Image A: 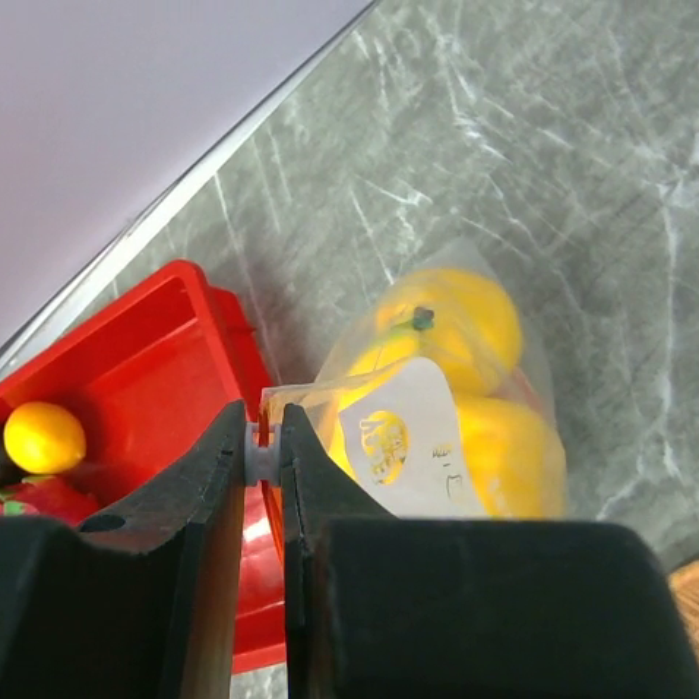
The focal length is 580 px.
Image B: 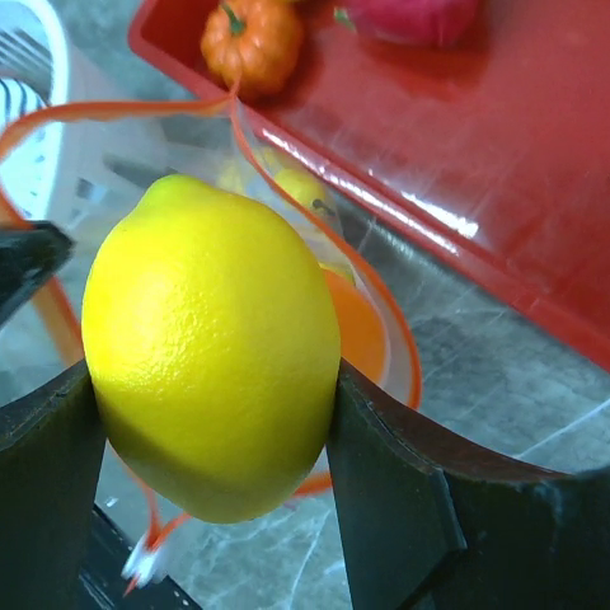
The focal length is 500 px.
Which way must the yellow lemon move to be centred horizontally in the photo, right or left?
right
